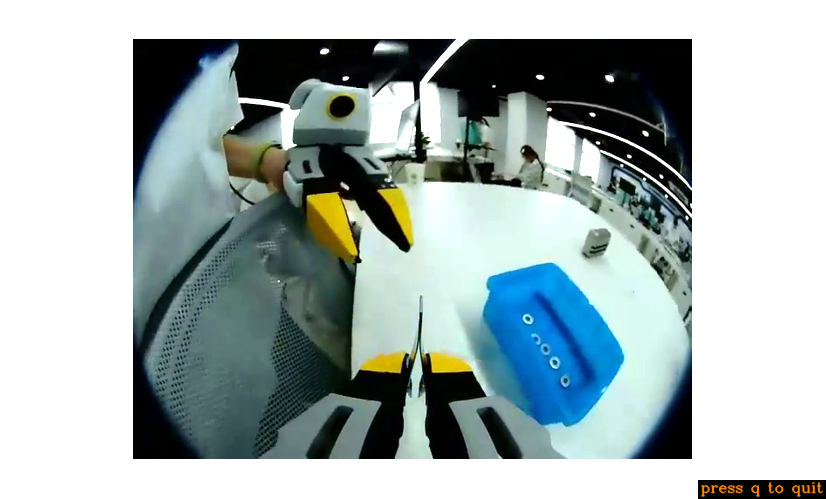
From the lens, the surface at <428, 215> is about 421 millimetres away.
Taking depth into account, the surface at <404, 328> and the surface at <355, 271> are 125 millimetres apart.
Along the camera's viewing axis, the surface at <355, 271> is 268 millimetres out.
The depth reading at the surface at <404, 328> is 191 millimetres.
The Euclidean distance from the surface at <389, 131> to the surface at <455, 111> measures 1602 millimetres.
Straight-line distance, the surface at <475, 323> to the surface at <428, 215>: 291 millimetres.
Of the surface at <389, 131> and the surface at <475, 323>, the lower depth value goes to the surface at <475, 323>.
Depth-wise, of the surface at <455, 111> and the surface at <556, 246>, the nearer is the surface at <556, 246>.
